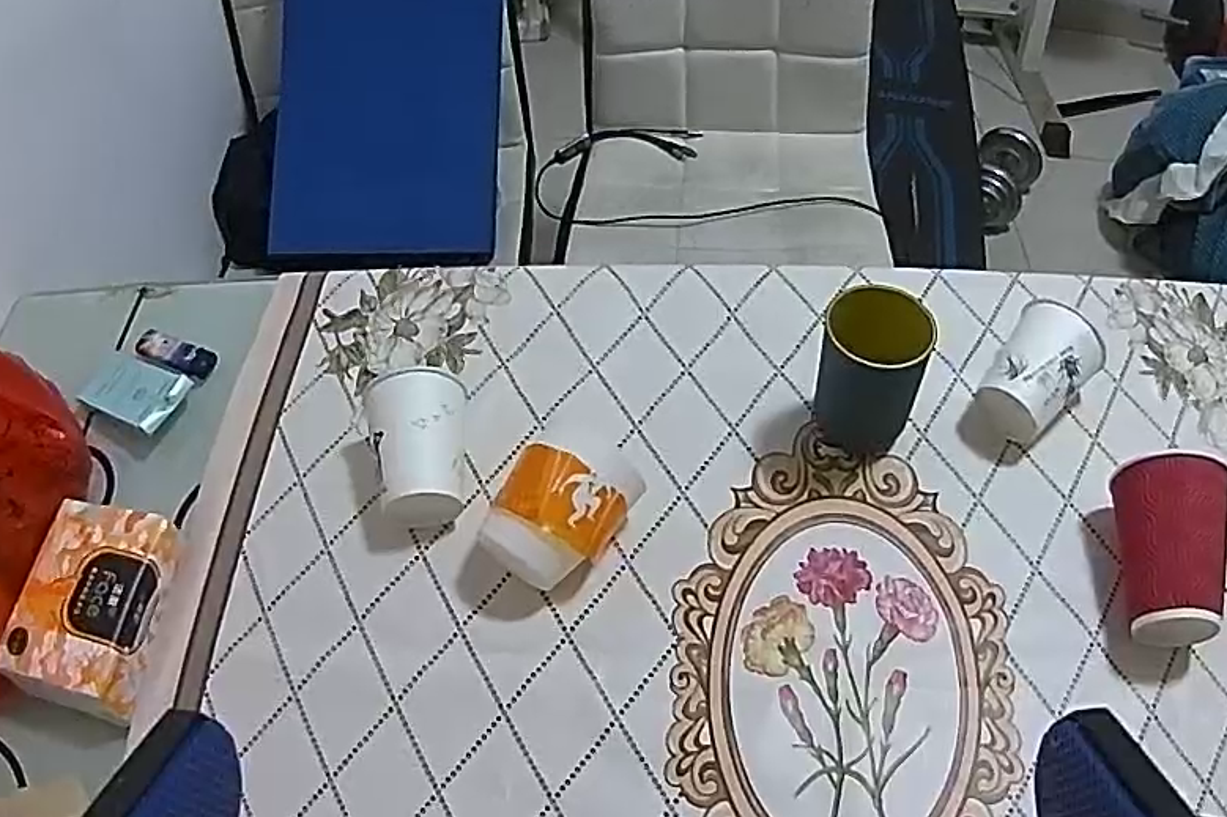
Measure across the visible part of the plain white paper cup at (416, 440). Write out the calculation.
Real span ≈ 10.8 cm
Opposite edges: (413, 369), (421, 535)
Span in pixels = √((421 − 413)² + (535 − 369)²) = 166 px
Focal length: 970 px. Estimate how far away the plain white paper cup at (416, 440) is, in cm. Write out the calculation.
Distance = focal length × real span ÷ span in pixels = 970 × 10.8 ÷ 166 = 63.1 cm
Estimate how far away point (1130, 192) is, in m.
1.71
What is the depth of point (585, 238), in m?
1.21
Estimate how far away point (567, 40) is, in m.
2.14
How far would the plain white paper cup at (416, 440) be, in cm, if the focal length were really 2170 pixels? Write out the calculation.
Distance = focal length × real span ÷ span in pixels = 2170 × 10.8 ÷ 166 = 141.2 cm
